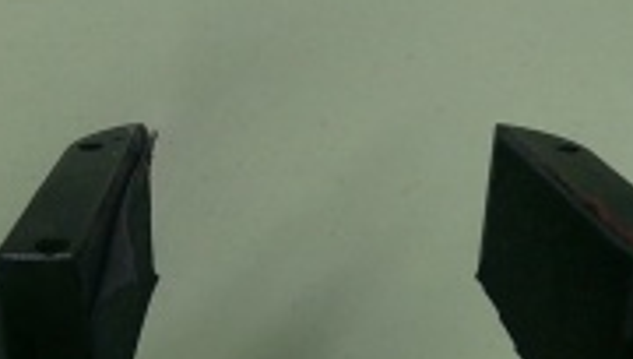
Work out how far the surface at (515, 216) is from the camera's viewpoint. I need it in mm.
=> 96
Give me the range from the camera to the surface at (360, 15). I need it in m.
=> 0.178
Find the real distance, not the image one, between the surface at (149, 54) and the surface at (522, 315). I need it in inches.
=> 4.1
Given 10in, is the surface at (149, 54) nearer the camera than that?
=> yes
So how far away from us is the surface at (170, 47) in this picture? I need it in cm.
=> 16.9
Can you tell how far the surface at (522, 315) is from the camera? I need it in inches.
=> 3.8
